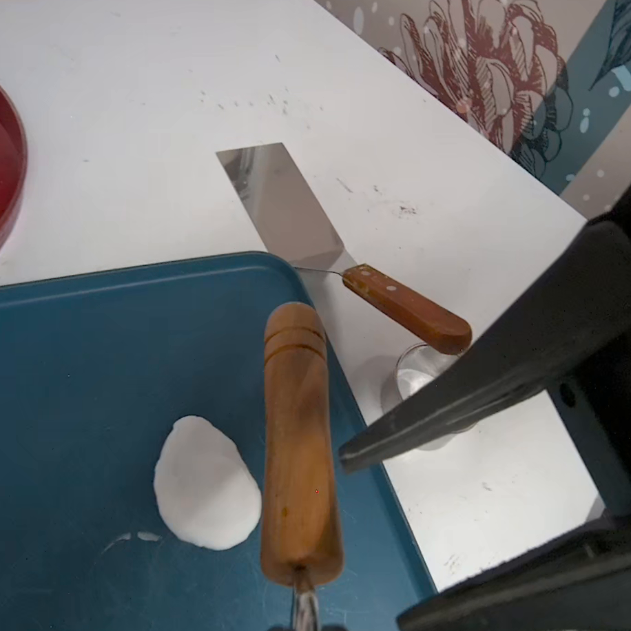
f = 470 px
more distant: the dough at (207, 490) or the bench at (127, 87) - The bench.
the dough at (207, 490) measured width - 6 cm.
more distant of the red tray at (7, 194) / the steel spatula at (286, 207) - The steel spatula.
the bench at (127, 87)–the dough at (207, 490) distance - 39 cm.
